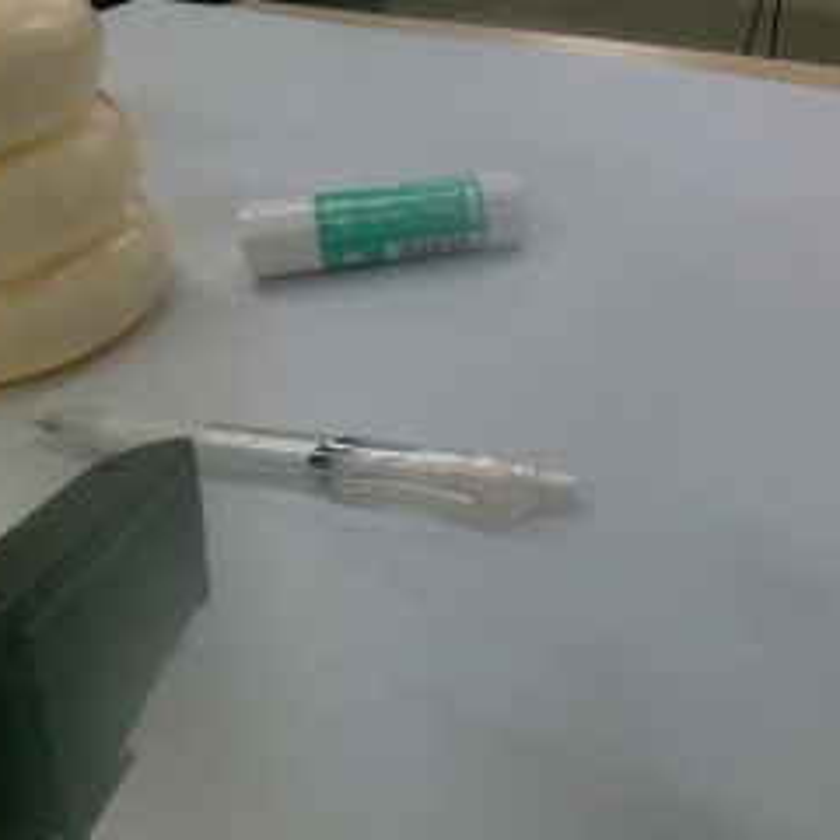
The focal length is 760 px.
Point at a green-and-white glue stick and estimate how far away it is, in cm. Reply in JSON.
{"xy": [383, 222], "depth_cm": 25.3}
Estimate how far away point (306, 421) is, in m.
0.207
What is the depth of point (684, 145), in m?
0.325
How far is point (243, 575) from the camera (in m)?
0.169
